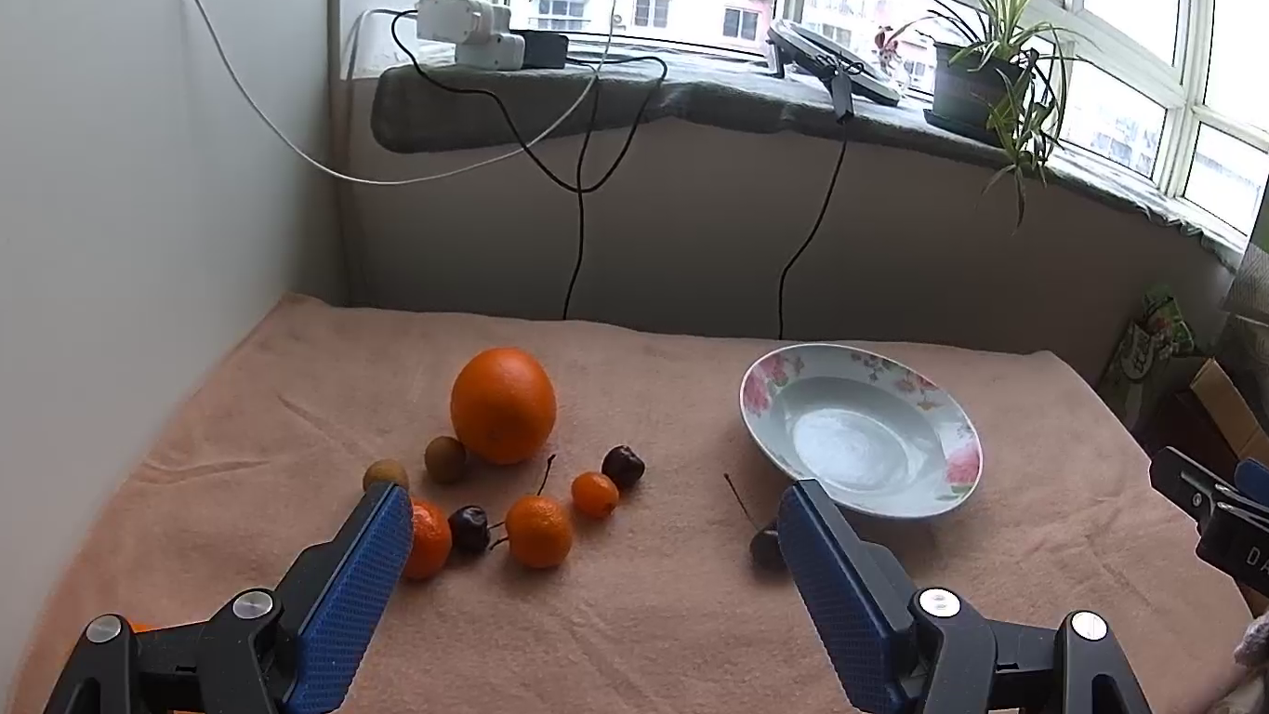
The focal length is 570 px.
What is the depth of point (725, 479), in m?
0.341
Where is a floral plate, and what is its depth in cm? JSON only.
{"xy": [852, 420], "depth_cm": 38.8}
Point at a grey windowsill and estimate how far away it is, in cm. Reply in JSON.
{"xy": [728, 92], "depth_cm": 52.4}
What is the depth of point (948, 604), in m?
0.068
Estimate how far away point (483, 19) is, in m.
0.507
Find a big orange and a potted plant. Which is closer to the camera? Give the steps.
Big orange: at (501, 390), depth ≈ 32.0 cm
Potted plant: at (997, 88), depth ≈ 50.3 cm
Depths: 32.0 < 50.3
Closer: big orange
